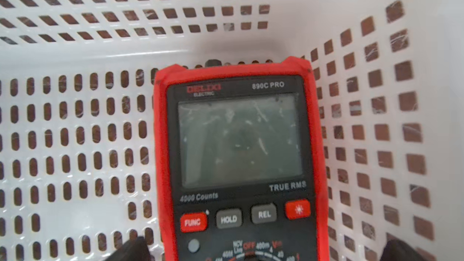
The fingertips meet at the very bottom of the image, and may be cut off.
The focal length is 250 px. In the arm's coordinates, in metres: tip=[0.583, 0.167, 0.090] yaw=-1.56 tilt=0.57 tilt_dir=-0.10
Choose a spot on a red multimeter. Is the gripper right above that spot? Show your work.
Red multimeter: at (240, 174)
Going straight down, the gripper lands at: (261, 231)
Offset right in the picture ≈ -0.010 m
Offset up in the picture ≈ 0.023 m
Picture right, in the arm's axes = (cos(yaw), sin(yaw)) = (cos(-1.56), sin(-1.56)) = (0.011, -1.000)
Picture up, in the arm's axes = (-sin(yaw), cos(yaw)) = (1.000, 0.011)
Move = offset right · picture right + offset up · picture up = -0.010 · (0.011, -1.000) + 0.023 · (1.000, 0.011) = (0.023, 0.010) m
Goal = tip + move = (0.583, 0.167) + (0.023, 0.010) = (0.606, 0.177) m
Length of the move = √(0.023² + 0.010²) = 0.025 m
Lined up (within 0.02 m)? 0.025 ≥ 0.02, so no
